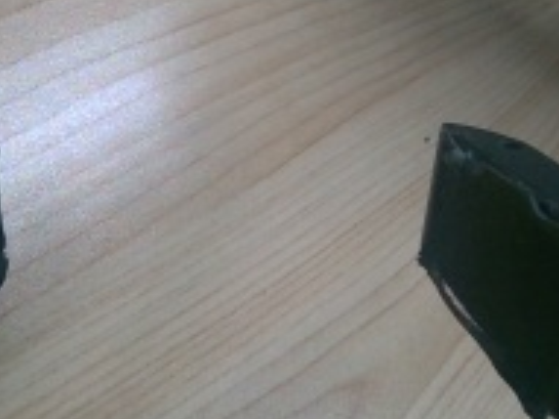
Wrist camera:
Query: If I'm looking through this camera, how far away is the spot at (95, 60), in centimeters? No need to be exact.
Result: approx. 15 cm
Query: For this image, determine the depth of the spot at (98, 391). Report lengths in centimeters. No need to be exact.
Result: approx. 12 cm
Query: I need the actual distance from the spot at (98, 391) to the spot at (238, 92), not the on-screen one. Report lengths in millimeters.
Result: approx. 85 mm
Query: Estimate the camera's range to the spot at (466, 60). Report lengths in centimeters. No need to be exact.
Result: approx. 24 cm
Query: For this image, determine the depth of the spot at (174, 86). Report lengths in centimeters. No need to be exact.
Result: approx. 16 cm
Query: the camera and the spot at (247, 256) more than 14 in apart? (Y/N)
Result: N
